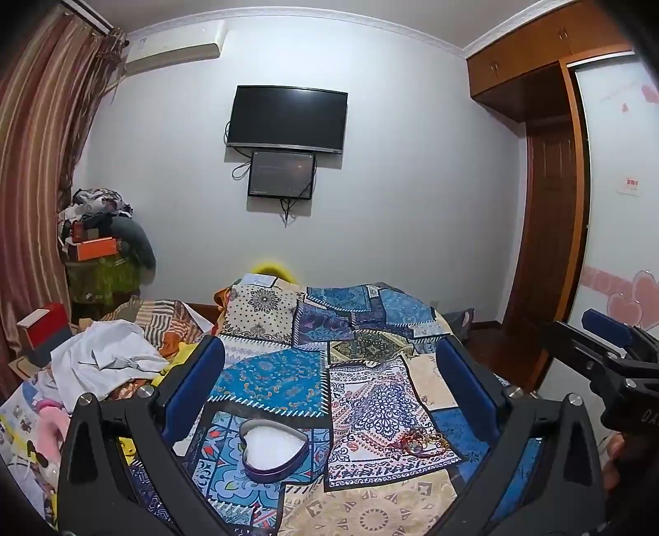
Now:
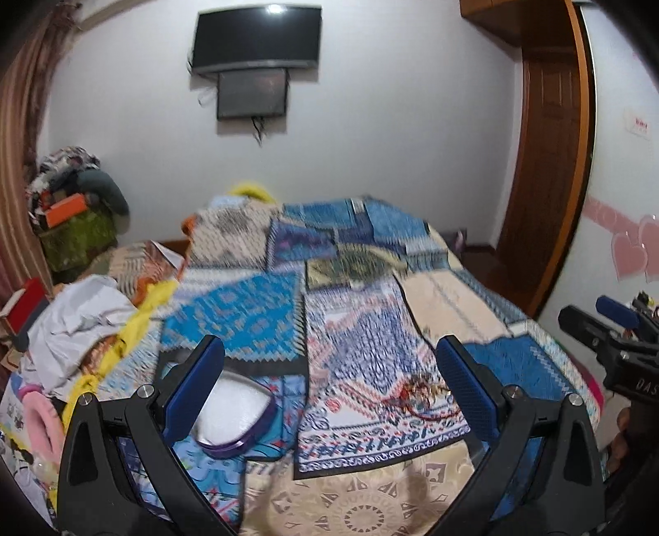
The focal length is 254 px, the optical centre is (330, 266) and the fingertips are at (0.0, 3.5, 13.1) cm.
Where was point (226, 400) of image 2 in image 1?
[268, 441]
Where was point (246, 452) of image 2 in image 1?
[284, 479]
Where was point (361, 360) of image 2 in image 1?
[374, 418]
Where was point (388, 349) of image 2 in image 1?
[394, 411]
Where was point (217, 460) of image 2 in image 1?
[259, 484]
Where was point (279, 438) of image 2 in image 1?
[310, 470]
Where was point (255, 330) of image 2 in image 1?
[289, 394]
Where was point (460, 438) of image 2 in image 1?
[443, 467]
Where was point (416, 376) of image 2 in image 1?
[414, 429]
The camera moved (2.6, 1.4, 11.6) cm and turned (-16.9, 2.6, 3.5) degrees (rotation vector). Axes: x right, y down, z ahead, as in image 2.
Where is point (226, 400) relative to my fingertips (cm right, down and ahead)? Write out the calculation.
Match in image 1: (268, 441)
Lens distortion: too large to triangulate
Depth ≈ 23.1 cm
Right of the camera ≈ -11.3 cm
Down from the camera ≈ 14.6 cm
Offset = (right, down, depth) − fingertips = (-11.3, 14.6, 23.1) − (0.0, 3.5, 13.1) = (-11.3, 11.1, 10.0) cm
Is that point where the fingertips would close? no
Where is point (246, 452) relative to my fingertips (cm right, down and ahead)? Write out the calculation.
Match in image 1: (284, 479)
Lens distortion: too large to triangulate
Depth ≈ 19.3 cm
Right of the camera ≈ -8.4 cm
Down from the camera ≈ 18.8 cm
Offset = (right, down, depth) − fingertips = (-8.4, 18.8, 19.3) − (0.0, 3.5, 13.1) = (-8.4, 15.3, 6.2) cm
Is that point where the fingertips would close? no
